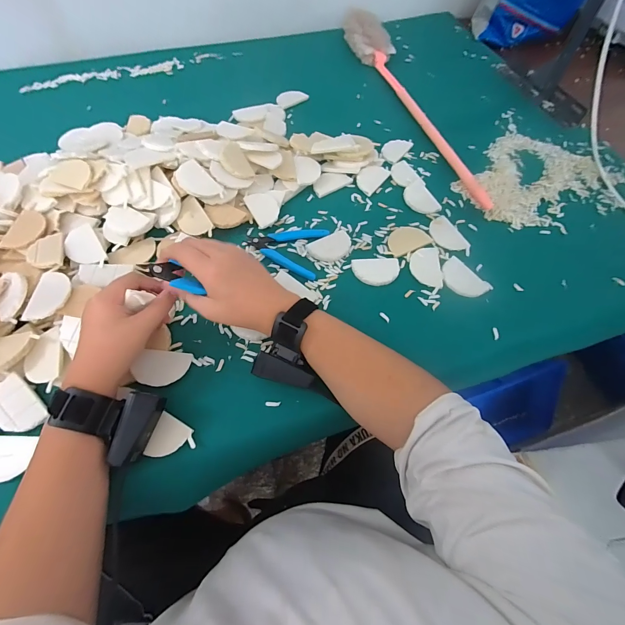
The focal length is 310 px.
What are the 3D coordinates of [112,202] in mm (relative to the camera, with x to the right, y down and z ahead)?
(-296, -163, 457)

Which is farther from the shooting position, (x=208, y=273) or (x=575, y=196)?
(x=575, y=196)

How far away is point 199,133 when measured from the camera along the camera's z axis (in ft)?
1.84

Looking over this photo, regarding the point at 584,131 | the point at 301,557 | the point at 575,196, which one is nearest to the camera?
the point at 301,557

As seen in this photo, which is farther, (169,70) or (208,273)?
(169,70)

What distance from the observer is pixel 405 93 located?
644 millimetres

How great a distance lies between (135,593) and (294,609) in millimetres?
364

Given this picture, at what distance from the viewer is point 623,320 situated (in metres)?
0.44

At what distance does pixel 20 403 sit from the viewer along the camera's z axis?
13.44 inches

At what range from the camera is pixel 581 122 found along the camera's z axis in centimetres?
61.1

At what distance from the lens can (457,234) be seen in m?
0.48

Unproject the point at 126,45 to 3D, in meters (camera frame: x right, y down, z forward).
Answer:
(-0.489, -0.702, 0.814)

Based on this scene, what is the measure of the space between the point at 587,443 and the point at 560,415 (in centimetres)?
43.3

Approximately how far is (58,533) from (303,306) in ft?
0.99

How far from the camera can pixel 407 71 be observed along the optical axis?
71.3 cm

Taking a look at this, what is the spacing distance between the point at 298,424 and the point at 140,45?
106.2cm

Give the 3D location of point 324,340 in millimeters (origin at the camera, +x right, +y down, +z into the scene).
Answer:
(13, 31, 336)

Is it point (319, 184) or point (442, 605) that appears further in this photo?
point (319, 184)

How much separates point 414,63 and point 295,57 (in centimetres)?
28.4

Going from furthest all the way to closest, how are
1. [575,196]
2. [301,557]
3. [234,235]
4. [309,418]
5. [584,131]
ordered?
1. [584,131]
2. [575,196]
3. [234,235]
4. [309,418]
5. [301,557]

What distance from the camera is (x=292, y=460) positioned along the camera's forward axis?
38.07 inches

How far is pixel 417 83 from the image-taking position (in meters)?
0.69

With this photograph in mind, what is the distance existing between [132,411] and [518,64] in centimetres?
103.8
